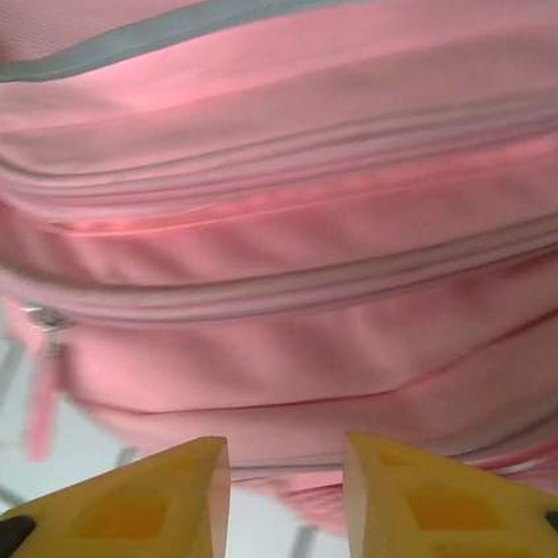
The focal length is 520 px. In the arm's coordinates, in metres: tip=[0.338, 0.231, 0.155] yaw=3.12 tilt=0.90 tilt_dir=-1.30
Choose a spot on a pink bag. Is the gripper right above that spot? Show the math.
Pink bag: at (284, 199)
Going straight down, the gripper lands at: (402, 471)
Error right in the picture ≈ -0.012 m
Error up in the picture ≈ 0.074 m
Picture right, in the arm's axes = (cos(yaw), sin(yaw)) = (cos(3.12), sin(3.12)) = (-1.000, 0.022)
Picture up, in the arm's axes = (-sin(yaw), cos(yaw)) = (-0.022, -1.000)
Move = error right * picture right + error up * picture up = -0.012 * (-1.000, 0.022) + 0.074 * (-0.022, -1.000) = (0.010, -0.074) m
Target = tip + move = (0.338, 0.231) + (0.010, -0.074) = (0.348, 0.157) m
Distance to move = sqrt(0.010^2 + (-0.074)^2) = 0.075 m
Lined up (within 0.02 m)? 0.075 >= 0.02, so no
